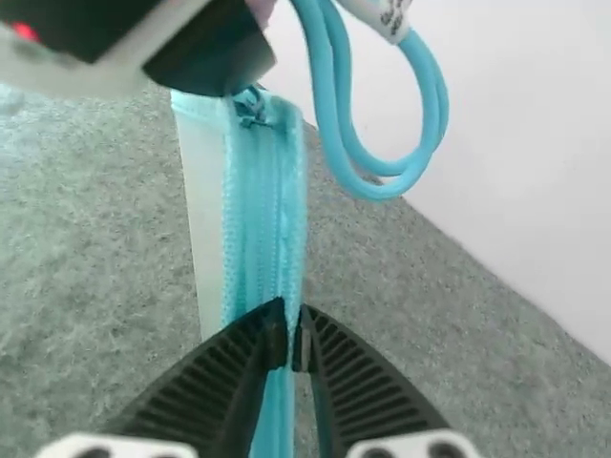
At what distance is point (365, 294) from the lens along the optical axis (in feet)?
1.09

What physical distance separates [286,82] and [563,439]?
393mm

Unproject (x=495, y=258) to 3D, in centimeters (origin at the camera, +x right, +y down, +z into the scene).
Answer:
(16.9, 2.7, 40.5)

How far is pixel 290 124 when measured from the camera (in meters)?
0.13

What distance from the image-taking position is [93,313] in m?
0.26

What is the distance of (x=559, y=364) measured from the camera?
37.1 centimetres

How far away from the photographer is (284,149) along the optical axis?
130 mm

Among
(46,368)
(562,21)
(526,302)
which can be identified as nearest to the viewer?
(46,368)

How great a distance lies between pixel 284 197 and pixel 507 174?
33.1cm

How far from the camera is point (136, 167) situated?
0.32m

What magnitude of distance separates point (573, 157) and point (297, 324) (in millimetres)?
338

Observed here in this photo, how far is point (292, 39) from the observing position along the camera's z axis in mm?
441

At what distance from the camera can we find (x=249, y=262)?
0.429 ft

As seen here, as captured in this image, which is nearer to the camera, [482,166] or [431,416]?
[431,416]

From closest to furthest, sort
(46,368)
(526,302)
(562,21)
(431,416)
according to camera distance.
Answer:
(431,416), (46,368), (562,21), (526,302)

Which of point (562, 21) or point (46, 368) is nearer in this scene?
point (46, 368)

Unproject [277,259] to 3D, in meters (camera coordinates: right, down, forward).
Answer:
(-0.011, 0.009, 0.131)

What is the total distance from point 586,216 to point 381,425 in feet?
1.26

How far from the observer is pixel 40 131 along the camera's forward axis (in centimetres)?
30.6

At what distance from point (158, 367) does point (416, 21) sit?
332 mm

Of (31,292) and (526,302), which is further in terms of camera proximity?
(526,302)

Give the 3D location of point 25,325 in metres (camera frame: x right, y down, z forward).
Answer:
(-0.164, 0.055, 0.245)

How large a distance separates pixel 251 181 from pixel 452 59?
0.30m
